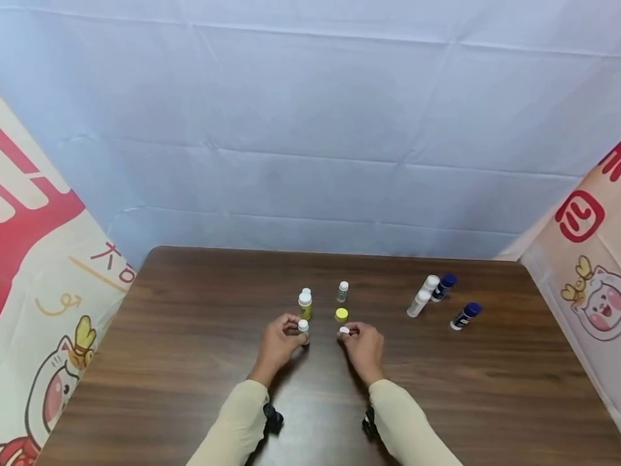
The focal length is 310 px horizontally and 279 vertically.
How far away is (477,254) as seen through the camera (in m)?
0.832

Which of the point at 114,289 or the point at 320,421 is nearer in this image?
the point at 320,421

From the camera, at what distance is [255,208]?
2.349ft

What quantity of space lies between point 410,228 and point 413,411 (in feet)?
1.401

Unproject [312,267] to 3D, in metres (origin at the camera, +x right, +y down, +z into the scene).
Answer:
(0.006, 0.108, 0.884)

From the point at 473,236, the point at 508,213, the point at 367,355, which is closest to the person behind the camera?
the point at 367,355

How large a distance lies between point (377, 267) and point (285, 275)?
255mm

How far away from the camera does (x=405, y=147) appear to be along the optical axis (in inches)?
21.41

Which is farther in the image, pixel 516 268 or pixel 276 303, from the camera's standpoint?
pixel 516 268

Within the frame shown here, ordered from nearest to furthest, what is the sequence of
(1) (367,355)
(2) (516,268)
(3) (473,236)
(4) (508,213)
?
1. (1) (367,355)
2. (4) (508,213)
3. (3) (473,236)
4. (2) (516,268)

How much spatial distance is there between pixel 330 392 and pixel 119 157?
2.147 feet

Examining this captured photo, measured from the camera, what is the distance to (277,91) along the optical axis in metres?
0.463

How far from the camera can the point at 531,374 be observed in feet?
2.062

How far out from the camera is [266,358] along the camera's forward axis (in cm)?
53.8

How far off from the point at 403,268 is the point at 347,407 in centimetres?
41.5

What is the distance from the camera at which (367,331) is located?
58.8 cm

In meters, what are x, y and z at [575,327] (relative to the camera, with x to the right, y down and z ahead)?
(0.552, 0.218, 0.654)

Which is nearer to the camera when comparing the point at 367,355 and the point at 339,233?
the point at 367,355

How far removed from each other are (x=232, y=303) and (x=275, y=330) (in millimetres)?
230

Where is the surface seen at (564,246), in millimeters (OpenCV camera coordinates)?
(547, 32, 677)

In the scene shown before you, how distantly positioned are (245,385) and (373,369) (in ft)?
0.699

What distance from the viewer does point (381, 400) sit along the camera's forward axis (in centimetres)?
48.1

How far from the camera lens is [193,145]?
1.849 ft
